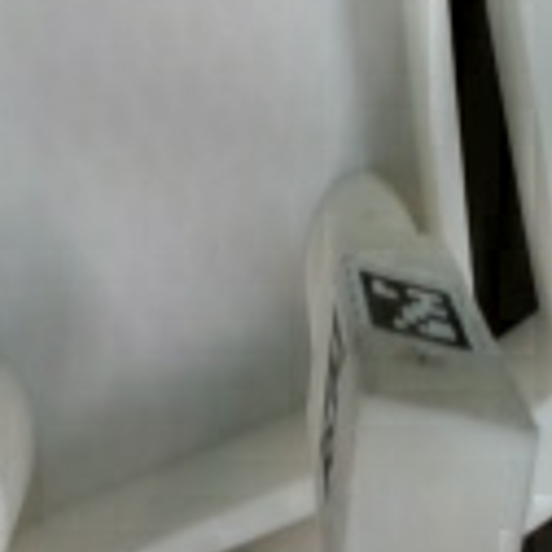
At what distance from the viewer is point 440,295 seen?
144 mm

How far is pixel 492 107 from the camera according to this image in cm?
19.1

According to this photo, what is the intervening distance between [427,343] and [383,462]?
23mm

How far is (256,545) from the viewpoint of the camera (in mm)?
195

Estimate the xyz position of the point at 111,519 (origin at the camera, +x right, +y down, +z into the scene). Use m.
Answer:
(-0.047, 0.039, 0.200)

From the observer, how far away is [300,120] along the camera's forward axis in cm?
18.9

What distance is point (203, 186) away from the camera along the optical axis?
192 millimetres

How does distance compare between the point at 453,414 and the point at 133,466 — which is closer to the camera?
the point at 453,414

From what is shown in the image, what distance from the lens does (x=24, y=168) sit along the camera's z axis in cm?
19.1

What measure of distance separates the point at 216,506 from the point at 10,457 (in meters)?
0.06

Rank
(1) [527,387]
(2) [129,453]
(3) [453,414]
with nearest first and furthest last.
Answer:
(3) [453,414] → (1) [527,387] → (2) [129,453]

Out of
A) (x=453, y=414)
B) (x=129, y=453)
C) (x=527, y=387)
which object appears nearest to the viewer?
(x=453, y=414)

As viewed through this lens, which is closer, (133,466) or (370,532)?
(370,532)

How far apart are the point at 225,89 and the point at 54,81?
0.144 feet

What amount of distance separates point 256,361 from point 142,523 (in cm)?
4.1

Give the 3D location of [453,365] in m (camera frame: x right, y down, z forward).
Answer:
(0.032, 0.009, 0.122)

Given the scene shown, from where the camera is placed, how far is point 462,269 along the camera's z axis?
0.553ft

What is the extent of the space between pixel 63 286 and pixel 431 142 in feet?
0.34

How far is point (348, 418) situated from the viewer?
116mm

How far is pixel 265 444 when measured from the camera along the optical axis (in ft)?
0.65

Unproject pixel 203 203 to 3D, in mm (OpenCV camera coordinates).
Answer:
(-20, -11, 193)

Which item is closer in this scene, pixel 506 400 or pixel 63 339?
pixel 506 400
